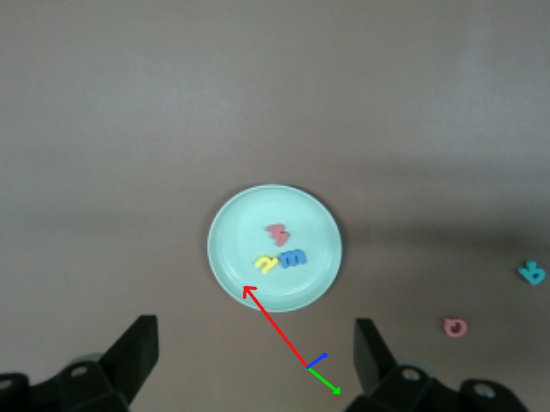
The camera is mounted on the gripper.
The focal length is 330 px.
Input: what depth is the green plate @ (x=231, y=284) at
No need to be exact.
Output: 21 inches.
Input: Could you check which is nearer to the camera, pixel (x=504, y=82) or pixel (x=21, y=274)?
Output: Pixel (x=504, y=82).
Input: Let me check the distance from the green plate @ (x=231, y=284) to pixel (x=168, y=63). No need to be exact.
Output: 13 inches.
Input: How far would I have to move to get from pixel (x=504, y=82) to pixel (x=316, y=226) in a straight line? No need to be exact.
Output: 13 inches.
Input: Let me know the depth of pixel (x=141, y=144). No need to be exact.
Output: 20 inches.
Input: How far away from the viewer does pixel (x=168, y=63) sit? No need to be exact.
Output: 19 inches.
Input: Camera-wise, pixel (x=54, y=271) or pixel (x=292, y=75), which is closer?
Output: Pixel (x=292, y=75).
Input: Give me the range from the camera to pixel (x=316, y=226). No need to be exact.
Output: 20 inches.
